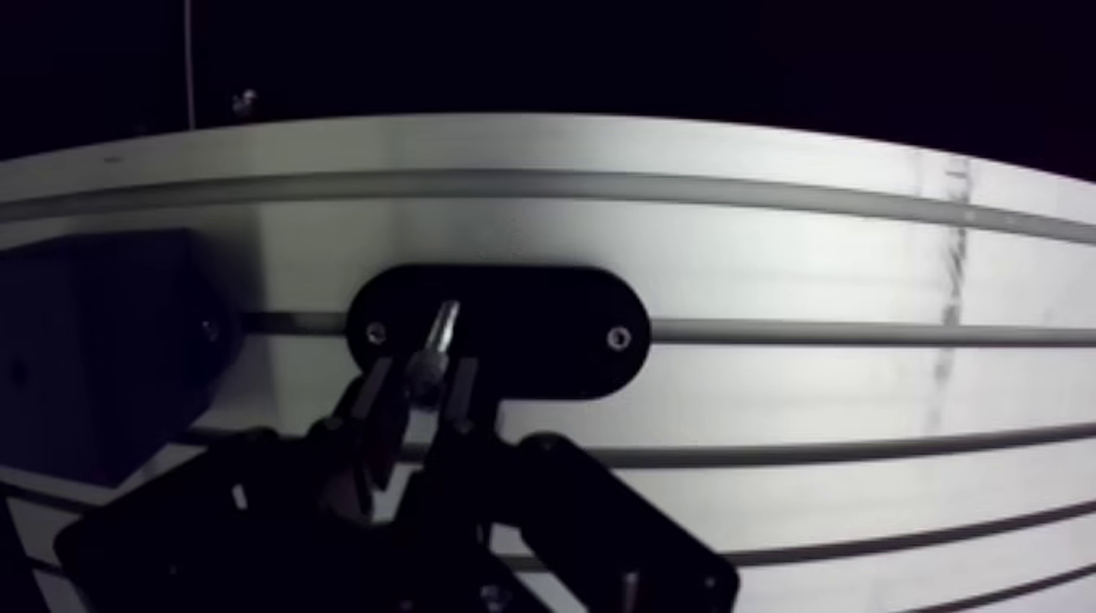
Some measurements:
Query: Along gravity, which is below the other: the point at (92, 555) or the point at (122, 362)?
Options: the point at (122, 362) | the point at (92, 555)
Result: the point at (122, 362)
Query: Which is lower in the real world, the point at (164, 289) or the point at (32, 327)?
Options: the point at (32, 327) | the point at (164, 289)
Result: the point at (164, 289)
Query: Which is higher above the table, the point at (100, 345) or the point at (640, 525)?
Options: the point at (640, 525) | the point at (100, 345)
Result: the point at (640, 525)
